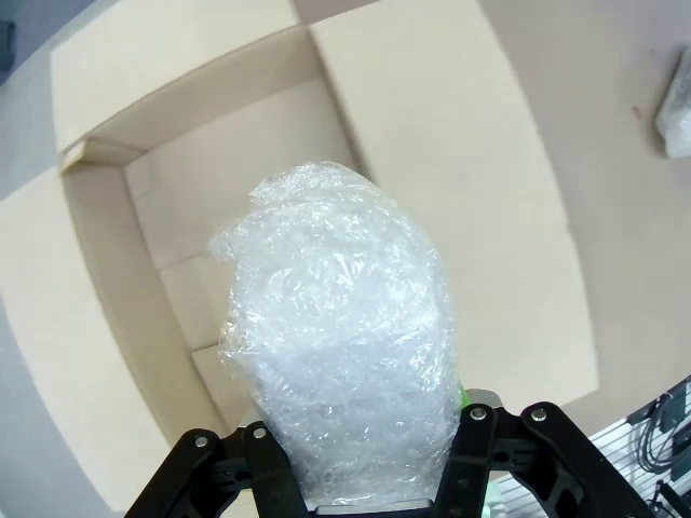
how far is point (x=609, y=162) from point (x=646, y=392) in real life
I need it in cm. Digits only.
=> 29.6
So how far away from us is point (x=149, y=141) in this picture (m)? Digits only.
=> 0.345
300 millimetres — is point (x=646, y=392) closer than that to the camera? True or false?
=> False
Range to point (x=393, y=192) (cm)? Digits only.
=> 25.7
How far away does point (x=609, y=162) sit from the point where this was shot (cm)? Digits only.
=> 34.0
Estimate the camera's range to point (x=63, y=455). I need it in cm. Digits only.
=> 47.2
